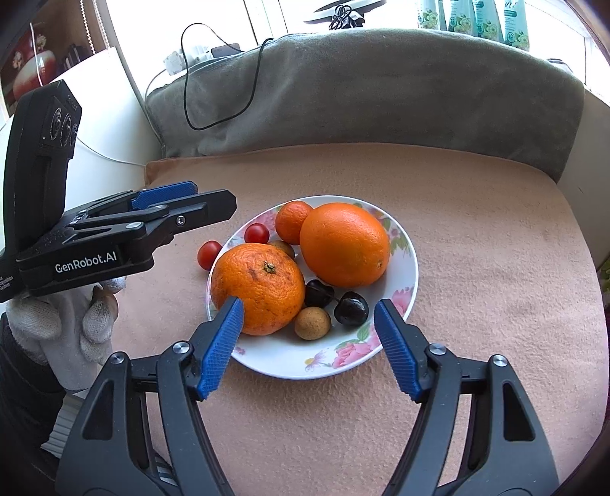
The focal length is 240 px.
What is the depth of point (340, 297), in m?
0.186
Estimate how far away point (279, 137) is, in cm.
34.7
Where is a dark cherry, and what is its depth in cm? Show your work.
Pixel: (350, 310)
Edge pixels: (344, 324), (361, 295)
Size in pixels = √((361 − 344)² + (324 − 295)²) = 34 px
True size ≈ 2.4 cm
Depth = focal length × true size / size in pixels = 240 × 2.4 / 34 = 16.9 cm
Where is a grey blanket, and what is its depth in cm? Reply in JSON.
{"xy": [407, 86], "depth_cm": 23.2}
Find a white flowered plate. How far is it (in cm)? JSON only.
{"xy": [282, 355], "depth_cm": 15.0}
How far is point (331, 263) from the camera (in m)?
0.165
